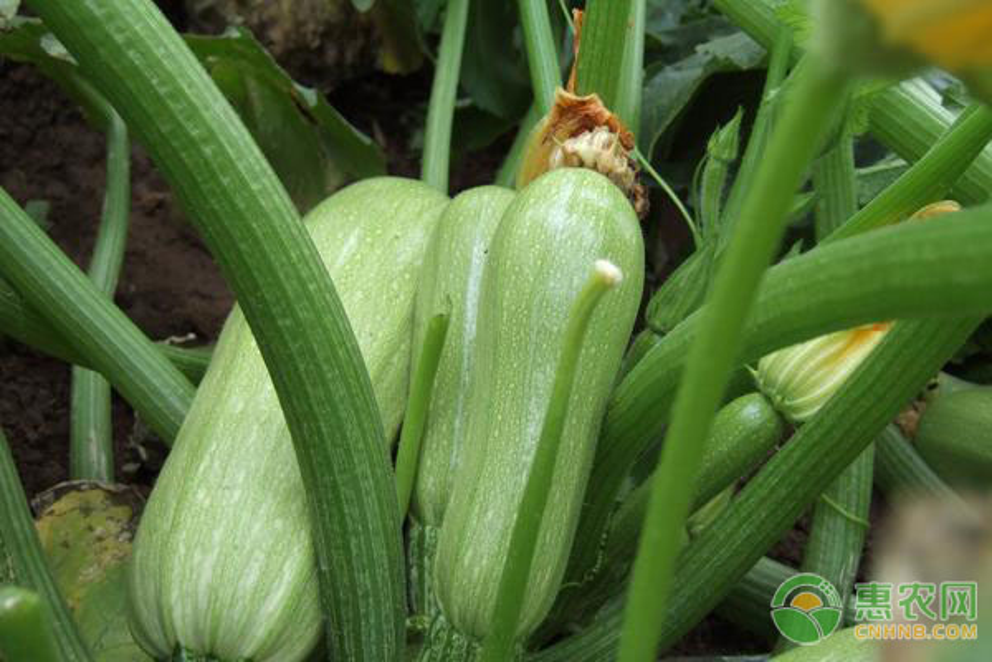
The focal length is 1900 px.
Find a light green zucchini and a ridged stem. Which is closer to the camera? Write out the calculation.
Light green zucchini: pixel (524, 388), depth ~ 77.4 cm
Ridged stem: pixel (106, 280), depth ~ 98.2 cm
Depths: 77.4 < 98.2
Answer: light green zucchini
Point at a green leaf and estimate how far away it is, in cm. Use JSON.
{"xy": [288, 119], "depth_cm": 104.8}
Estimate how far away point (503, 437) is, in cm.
76.6
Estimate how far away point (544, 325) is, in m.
0.78
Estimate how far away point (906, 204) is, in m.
0.76
